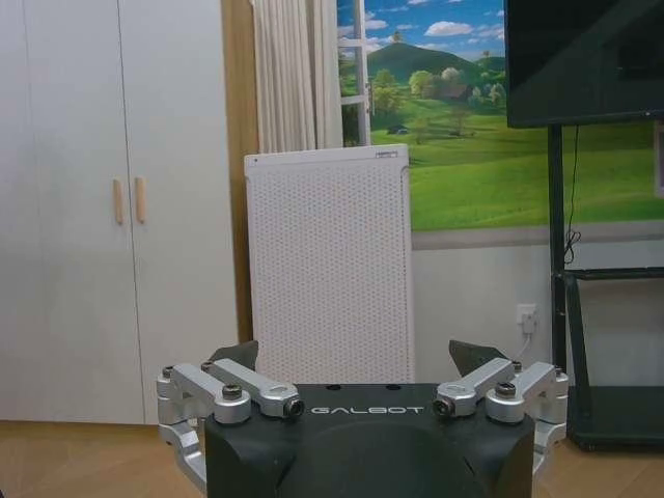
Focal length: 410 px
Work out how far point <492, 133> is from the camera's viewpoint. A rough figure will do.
The depth is 180 centimeters.
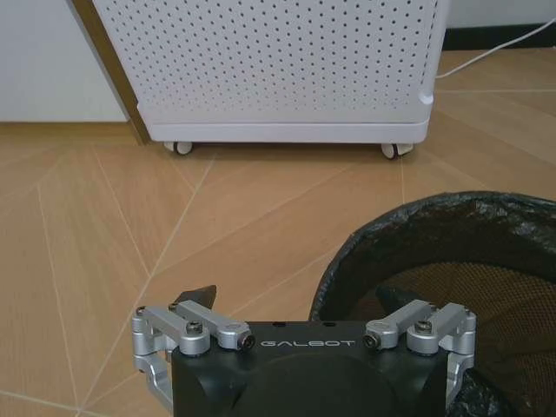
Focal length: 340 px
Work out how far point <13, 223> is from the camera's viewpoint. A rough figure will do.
The depth is 69 centimeters.
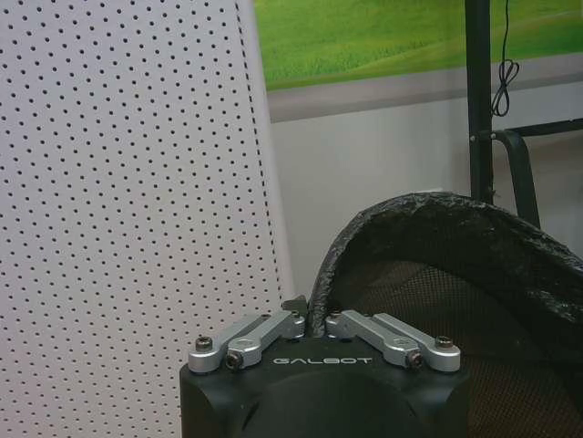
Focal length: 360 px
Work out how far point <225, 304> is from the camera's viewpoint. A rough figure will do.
The depth is 52 centimeters.
